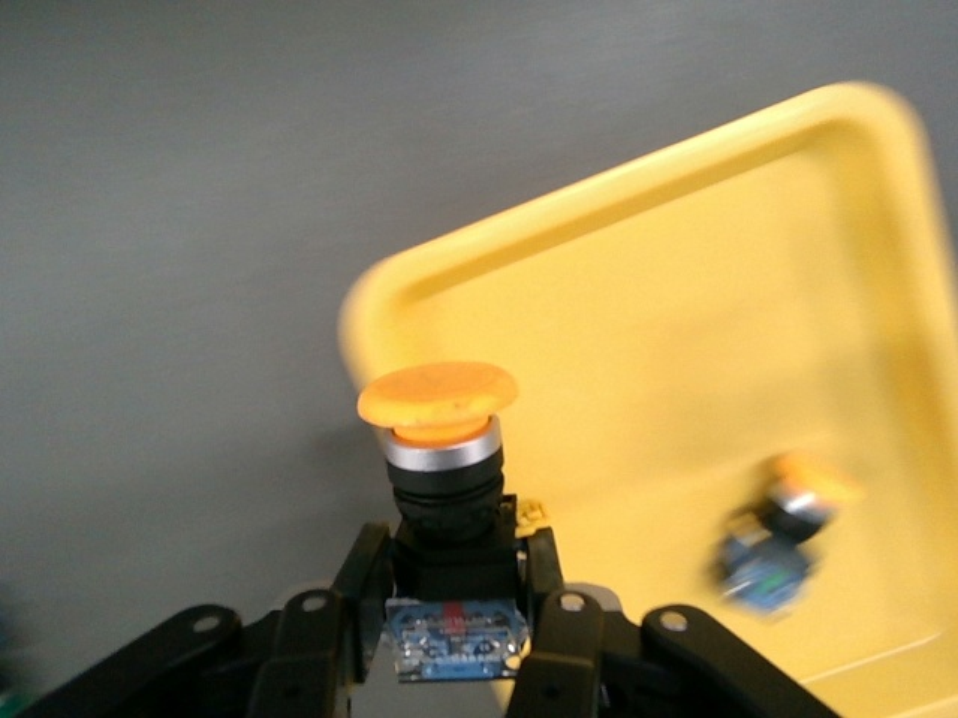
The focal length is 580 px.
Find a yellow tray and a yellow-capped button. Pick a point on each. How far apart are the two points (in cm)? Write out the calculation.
Yellow tray: pixel (729, 299), depth ≈ 28.6 cm
Yellow-capped button: pixel (434, 404), depth ≈ 13.1 cm
Difference in the image plane ≈ 13.9 cm
Depth difference = 28.6 − 13.1 = 15.5 cm
Distance = √(difference in the image plane² + depth difference²) = √(13.9² + 15.5²) = 20.8 cm
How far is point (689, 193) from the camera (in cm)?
27.6
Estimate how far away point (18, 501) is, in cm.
31.1
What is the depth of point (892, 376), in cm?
29.0
